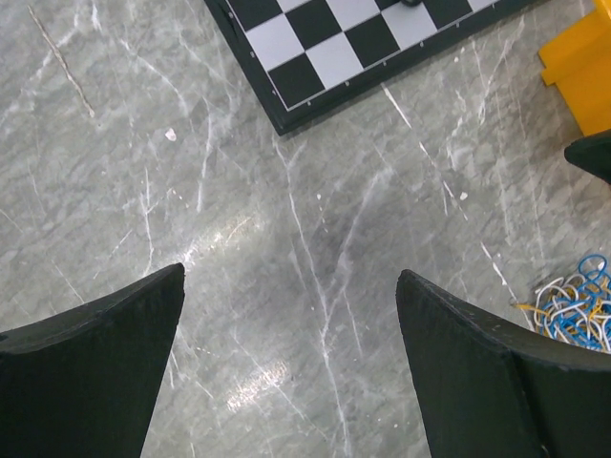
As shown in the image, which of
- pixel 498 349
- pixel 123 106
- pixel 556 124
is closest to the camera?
pixel 498 349

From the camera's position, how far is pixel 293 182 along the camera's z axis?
32.0 centimetres

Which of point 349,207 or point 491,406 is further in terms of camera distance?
point 349,207

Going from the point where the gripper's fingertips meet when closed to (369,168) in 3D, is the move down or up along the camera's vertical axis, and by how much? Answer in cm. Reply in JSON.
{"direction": "up", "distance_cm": 7.2}

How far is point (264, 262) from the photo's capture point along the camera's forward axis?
31.8 centimetres

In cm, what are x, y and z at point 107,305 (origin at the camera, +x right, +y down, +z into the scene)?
(-5.2, 2.0, 9.9)

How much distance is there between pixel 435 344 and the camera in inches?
4.06

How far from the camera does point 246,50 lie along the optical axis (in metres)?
0.298

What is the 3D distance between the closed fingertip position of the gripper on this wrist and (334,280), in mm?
176

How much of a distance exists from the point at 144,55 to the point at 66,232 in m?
0.163

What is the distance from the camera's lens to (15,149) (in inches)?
12.12

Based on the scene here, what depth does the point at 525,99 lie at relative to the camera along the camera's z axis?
0.332 meters

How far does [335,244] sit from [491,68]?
21.1 centimetres

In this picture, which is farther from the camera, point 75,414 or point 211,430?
point 211,430

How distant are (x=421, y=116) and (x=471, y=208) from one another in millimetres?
92

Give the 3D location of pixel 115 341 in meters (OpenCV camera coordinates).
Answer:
(-0.049, 0.028, 0.095)

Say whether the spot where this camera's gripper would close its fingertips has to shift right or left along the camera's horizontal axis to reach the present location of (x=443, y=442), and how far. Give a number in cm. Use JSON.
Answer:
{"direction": "right", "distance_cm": 4.3}

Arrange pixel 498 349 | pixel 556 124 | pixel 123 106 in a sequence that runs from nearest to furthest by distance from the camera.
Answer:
pixel 498 349
pixel 123 106
pixel 556 124

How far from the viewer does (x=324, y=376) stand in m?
0.319

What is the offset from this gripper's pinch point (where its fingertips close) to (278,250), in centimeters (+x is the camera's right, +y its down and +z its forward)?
(-1.6, -0.2, 16.9)

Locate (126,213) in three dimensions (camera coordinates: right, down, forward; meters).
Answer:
(-0.149, -0.015, 0.312)

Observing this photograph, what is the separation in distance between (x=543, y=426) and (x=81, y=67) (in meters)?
0.378

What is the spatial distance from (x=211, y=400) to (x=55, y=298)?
0.155m

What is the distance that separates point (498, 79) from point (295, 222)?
0.730 ft

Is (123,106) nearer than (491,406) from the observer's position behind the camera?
No

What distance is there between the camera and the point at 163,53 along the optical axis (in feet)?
1.034

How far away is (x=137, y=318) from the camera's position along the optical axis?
108 mm
